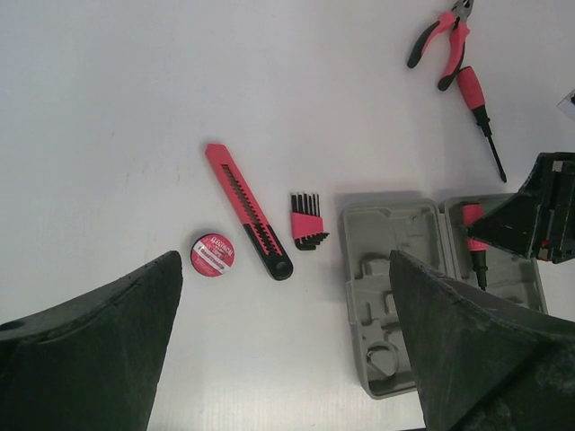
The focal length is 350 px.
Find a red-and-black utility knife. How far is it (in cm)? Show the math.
Position in the image: (266, 242)
Edges: (210, 144), (286, 278)
Apparent size = √((286 − 210)² + (278 − 144)²) = 154 px
True size ≈ 15.9 cm
Depth = focal length × true size ÷ apparent size = 350 × 15.9 ÷ 154 = 36.1 cm
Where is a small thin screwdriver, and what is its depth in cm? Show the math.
Position in the image: (468, 81)
Edges: (463, 68), (505, 181)
Apparent size = √((505 − 463)² + (181 − 68)²) = 121 px
True size ≈ 16.2 cm
Depth = focal length × true size ÷ apparent size = 350 × 16.2 ÷ 121 = 46.9 cm
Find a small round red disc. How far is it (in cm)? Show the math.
Position in the image: (212, 255)
Edges: (190, 255), (234, 255)
Apparent size = 234 − 190 = 44 px
True size ≈ 4.1 cm
Depth = focal length × true size ÷ apparent size = 350 × 4.1 ÷ 44 = 32.6 cm
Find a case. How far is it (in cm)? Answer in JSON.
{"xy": [411, 226], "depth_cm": 41.1}
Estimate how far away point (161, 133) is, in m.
0.361
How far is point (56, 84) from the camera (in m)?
0.343
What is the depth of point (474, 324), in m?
0.081
